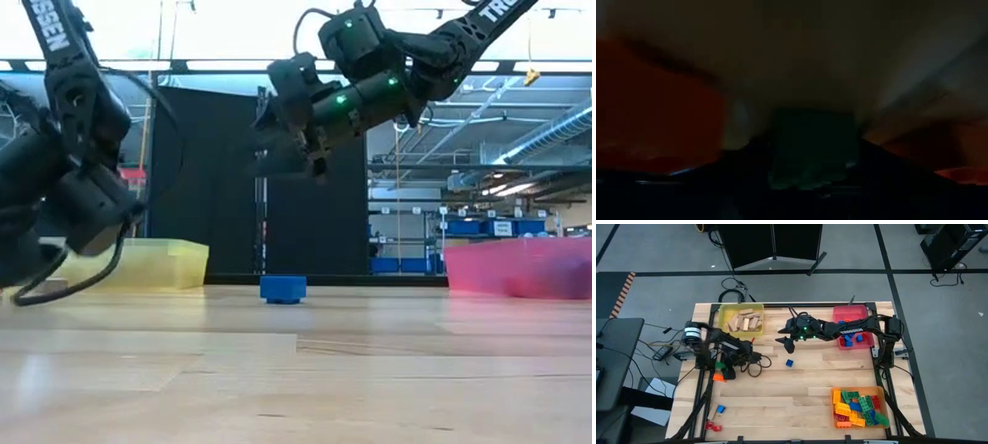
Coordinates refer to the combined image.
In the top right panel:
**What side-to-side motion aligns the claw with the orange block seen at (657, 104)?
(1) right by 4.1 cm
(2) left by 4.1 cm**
2

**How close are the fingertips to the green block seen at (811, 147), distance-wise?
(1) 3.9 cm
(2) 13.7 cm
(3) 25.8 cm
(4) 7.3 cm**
1

